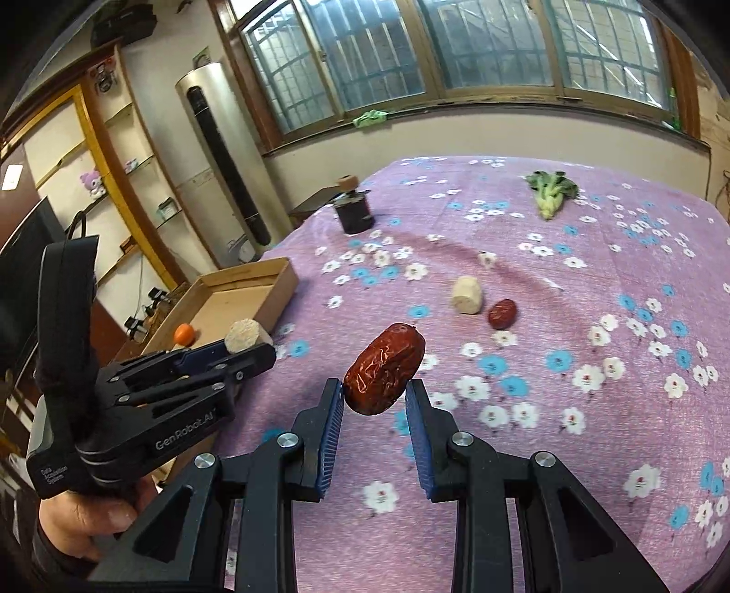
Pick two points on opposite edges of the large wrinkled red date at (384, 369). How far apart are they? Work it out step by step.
True size: about 4.6 cm
Edge pixels: (353, 410), (416, 328)
Size in the image = sqrt((416 - 353)^2 + (410 - 328)^2) = 103 px
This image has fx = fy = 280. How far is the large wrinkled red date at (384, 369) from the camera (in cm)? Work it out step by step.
Distance = focal length * true size / size in the image = 280 * 4.6 / 103 = 12.5 cm
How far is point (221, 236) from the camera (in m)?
1.941
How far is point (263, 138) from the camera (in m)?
1.707
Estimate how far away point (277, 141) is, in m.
1.762
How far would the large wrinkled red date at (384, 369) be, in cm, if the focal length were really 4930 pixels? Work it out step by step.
Distance = focal length * true size / size in the image = 4930 * 4.6 / 103 = 220.2 cm
